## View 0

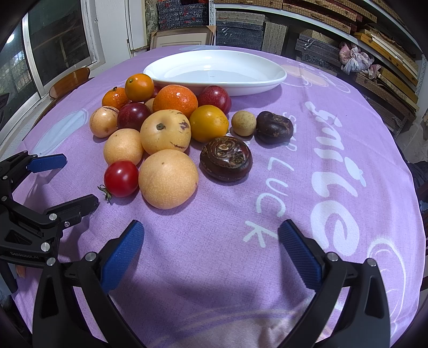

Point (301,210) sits 12.1 cm from the camera.
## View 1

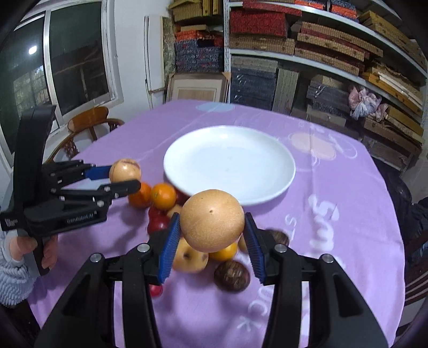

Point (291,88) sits 107.4 cm from the camera.
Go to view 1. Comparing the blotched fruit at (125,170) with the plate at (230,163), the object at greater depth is the plate.
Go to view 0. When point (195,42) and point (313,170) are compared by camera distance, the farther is point (195,42).
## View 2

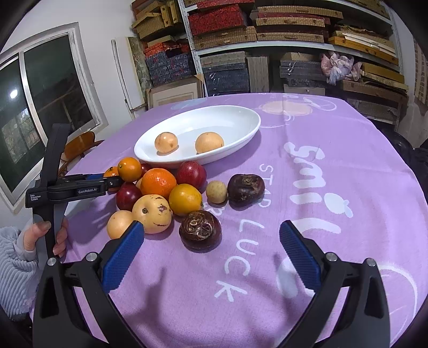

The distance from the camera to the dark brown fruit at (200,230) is 14.9 cm.
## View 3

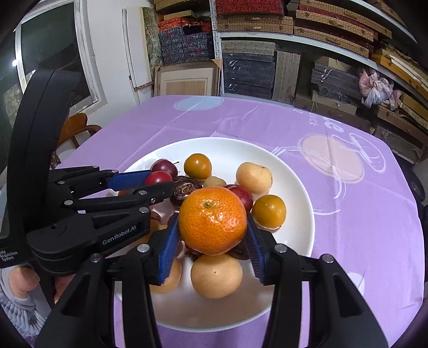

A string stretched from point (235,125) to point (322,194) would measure 24.5 cm.
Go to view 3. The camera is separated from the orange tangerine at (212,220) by 9.3 cm.
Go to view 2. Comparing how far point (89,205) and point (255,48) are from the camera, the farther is point (255,48).
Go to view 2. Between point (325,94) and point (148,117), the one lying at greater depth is point (325,94).
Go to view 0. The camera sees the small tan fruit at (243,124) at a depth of 15.7 cm.
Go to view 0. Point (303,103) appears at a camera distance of 23.1 cm.
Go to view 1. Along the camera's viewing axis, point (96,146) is 44.5 cm out.
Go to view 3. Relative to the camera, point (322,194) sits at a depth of 20.9 cm.
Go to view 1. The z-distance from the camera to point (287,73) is 101.2 cm.
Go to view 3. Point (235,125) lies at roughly 36.9 cm from the camera.
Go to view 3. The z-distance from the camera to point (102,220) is 8.1 cm.
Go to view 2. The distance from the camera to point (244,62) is 109.4 cm.
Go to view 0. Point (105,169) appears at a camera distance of 14.8 cm.
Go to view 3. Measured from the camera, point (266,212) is 15.9 cm away.
